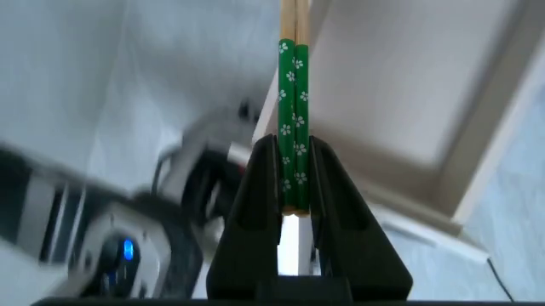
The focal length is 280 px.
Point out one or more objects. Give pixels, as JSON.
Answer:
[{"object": "chopsticks", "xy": [292, 102]}]

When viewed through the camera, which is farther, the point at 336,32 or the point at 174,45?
the point at 174,45

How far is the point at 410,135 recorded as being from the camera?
561 mm

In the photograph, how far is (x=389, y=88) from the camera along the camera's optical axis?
56.9 cm

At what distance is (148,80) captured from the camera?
1151 mm

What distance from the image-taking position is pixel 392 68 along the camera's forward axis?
0.565 m

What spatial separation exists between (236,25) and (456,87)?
768mm

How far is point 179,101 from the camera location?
111.2 cm

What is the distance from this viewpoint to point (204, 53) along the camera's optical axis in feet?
3.491

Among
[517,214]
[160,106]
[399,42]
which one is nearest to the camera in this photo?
[399,42]

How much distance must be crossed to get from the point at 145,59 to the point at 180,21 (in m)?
0.218

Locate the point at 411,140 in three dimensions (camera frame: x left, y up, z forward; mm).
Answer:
(-283, 24, 560)

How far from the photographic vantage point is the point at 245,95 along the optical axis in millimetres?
1021

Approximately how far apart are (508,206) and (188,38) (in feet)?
4.007

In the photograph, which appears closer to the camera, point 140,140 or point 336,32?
point 336,32

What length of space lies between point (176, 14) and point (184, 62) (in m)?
0.192

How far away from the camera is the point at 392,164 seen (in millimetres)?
572

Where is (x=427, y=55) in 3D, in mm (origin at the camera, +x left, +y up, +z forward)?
(-306, 191, 544)
